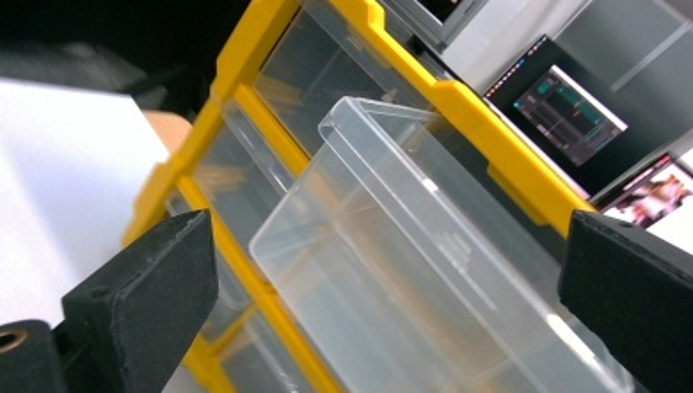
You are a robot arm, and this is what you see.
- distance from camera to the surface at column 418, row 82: 20.6 cm
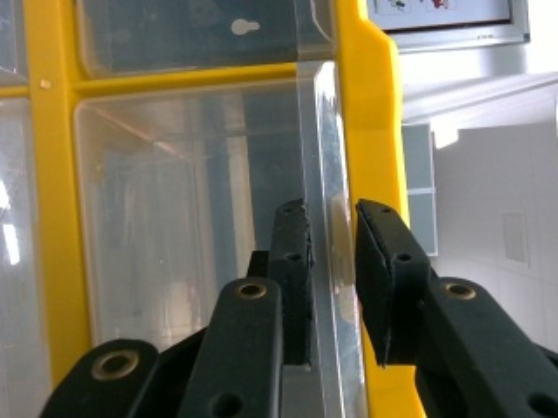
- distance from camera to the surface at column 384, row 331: 7.6 cm
